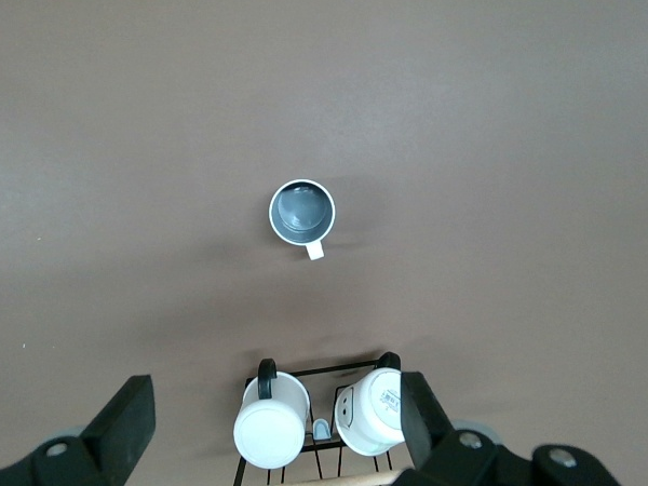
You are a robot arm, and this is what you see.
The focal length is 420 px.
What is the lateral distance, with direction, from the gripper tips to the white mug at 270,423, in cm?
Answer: 2.9 cm left
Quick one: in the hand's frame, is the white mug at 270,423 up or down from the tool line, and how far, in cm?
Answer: 22.0 cm down
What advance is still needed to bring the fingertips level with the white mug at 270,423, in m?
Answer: 0.325 m
